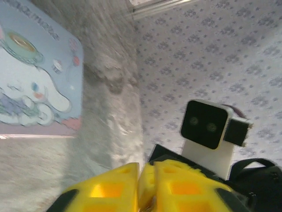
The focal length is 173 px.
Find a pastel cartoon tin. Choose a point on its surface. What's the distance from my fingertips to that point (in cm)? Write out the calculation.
Where the fingertips would meet: pixel (143, 170), depth ≈ 9.3 cm
Pastel cartoon tin: pixel (30, 79), depth ≈ 15.7 cm
Forward = object depth - fingertip depth = 15.7 - 9.3 = 6.4 cm
Right of the fingertips ≈ -10.2 cm
Down from the fingertips ≈ -5.9 cm
Straight-line distance = √(forward² + right² + down²) = √(6.4² + (-10.2)² + (-5.9)²) = 13.4 cm
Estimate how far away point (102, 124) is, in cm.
40.0
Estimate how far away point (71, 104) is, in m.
0.20
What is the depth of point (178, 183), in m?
0.07
